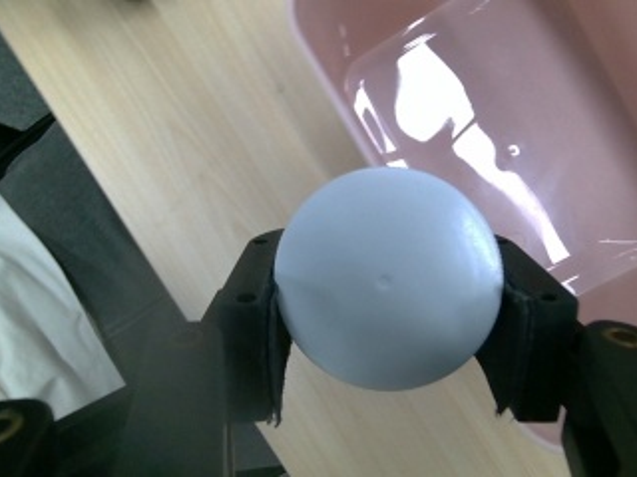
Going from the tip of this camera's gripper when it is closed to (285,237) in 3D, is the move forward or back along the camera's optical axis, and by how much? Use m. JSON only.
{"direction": "back", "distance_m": 0.026}

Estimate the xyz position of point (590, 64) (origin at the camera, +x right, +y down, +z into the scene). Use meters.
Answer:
(0.165, -0.106, 0.253)

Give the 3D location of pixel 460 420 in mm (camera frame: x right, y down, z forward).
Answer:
(99, 127, 295)

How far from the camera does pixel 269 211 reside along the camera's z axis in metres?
0.304

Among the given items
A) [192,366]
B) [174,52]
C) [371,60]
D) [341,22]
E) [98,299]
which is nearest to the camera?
[192,366]

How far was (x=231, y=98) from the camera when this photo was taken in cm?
30.0

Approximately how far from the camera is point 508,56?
262 millimetres

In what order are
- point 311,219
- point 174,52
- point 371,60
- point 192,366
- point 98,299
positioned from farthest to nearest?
point 98,299
point 174,52
point 371,60
point 311,219
point 192,366

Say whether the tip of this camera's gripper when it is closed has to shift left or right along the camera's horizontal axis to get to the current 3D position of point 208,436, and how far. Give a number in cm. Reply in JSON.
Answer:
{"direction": "left", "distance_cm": 2.7}

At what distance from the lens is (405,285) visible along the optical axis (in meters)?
0.078

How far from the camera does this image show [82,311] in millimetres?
389

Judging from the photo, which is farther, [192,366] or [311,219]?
[311,219]

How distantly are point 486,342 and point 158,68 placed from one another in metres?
0.300

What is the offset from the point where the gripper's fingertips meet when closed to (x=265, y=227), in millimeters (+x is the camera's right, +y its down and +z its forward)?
(-50, -14, 194)

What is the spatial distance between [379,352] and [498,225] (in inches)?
8.82

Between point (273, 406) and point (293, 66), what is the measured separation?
0.258 m

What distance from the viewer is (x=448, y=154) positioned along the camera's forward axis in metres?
0.275

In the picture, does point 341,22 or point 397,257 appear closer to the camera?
point 397,257

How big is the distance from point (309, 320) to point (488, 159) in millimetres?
228

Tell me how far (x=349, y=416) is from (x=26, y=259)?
311 millimetres

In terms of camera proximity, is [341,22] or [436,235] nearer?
[436,235]

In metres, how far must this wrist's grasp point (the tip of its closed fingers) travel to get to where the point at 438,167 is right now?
0.185

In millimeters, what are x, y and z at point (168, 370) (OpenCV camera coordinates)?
(-21, 19, 62)

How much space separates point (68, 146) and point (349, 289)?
398 millimetres

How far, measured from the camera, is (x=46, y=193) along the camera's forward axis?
1.291 ft

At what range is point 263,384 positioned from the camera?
0.255 feet

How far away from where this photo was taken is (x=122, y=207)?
323 mm
